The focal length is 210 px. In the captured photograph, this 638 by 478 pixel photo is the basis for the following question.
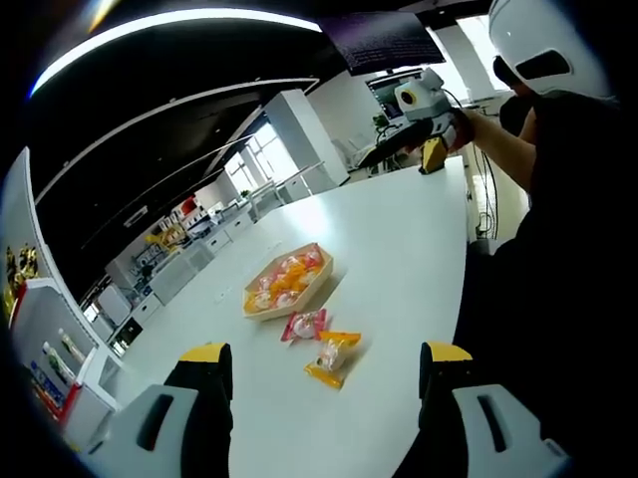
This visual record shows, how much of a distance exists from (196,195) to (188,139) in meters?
2.891

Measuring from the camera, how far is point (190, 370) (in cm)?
6.7

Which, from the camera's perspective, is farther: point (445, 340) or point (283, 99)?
point (283, 99)

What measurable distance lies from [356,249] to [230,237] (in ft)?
7.615

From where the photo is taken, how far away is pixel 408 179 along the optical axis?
2.049 feet

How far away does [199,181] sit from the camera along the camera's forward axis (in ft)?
17.696

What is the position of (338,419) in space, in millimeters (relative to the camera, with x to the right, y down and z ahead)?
(12, 175, 152)

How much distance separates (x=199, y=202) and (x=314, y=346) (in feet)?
22.884

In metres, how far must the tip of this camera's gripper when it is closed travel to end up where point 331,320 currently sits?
0.176

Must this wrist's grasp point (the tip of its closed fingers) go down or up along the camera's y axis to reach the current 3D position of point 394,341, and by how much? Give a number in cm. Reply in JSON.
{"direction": "down", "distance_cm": 6.0}

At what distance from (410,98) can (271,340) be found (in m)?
0.438

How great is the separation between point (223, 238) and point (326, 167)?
2.641 metres

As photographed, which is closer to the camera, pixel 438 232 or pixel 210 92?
pixel 438 232

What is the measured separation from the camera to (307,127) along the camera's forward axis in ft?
12.779

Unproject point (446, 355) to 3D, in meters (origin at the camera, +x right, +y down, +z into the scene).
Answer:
(0.060, 0.056, 0.081)

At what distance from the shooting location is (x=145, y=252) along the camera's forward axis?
5.092m

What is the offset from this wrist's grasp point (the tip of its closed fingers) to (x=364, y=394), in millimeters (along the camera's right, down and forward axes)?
(41, 102, 44)

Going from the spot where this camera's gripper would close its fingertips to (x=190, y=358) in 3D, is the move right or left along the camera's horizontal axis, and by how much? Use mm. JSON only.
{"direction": "left", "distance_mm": 65}

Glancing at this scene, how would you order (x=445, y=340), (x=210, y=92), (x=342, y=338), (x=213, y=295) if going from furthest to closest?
(x=210, y=92)
(x=213, y=295)
(x=342, y=338)
(x=445, y=340)

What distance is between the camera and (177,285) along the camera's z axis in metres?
0.942

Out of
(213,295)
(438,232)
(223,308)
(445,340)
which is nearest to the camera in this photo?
(445,340)

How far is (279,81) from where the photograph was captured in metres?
3.074

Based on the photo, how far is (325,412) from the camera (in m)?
0.165

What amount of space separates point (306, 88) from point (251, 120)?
160.7cm

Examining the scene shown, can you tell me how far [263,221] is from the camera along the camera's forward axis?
4.045ft

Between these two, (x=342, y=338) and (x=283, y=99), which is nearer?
(x=342, y=338)

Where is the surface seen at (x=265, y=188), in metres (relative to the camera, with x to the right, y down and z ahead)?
(-0.873, -0.780, 2.900)
